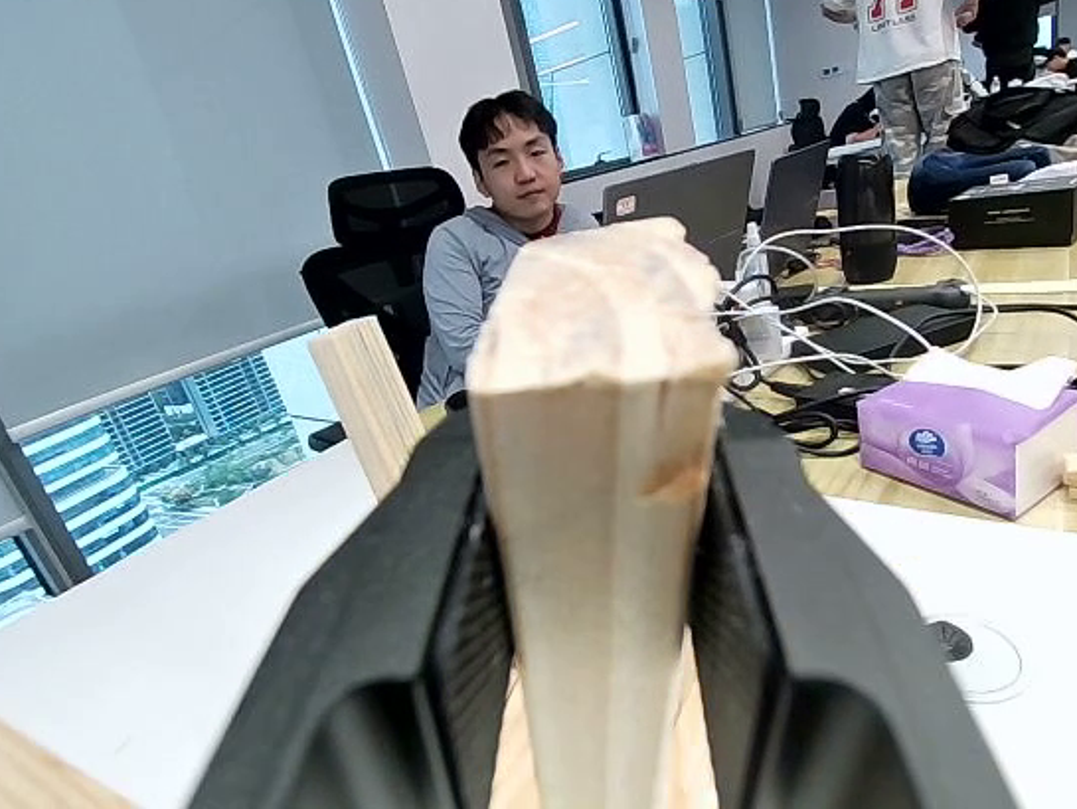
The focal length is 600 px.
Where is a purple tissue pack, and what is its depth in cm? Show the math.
Location: (967, 444)
Edges: (968, 503), (972, 388)
Span in pixels = sqrt((972 - 968)**2 + (503 - 388)**2) = 115 px
Physical span ~ 8.3 cm
Depth = focal length * physical span / span in pixels = 600 * 8.3 / 115 = 43.3 cm
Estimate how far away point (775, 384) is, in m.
0.653
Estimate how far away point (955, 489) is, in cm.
43.8
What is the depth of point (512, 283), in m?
0.077
